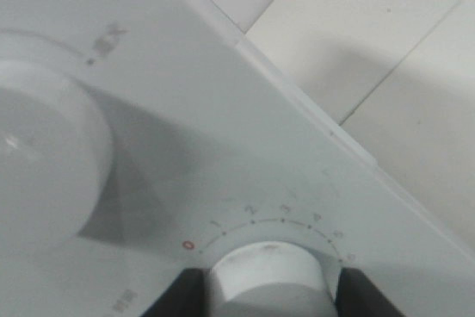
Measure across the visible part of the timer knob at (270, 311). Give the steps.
Physical span ≈ 3.3 cm
Edge pixels: (207, 311), (336, 311)
Span in pixels = 336 − 207 = 129 px
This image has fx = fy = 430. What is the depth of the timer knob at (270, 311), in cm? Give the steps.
Distance = focal length × physical span ÷ span in pixels = 430 × 3.3 ÷ 129 = 11.0 cm
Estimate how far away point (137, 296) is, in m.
0.119
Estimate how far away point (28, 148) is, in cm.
8.3
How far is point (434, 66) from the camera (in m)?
0.335
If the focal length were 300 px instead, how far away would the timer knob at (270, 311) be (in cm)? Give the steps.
Distance = focal length × physical span ÷ span in pixels = 300 × 3.3 ÷ 129 = 7.7 cm
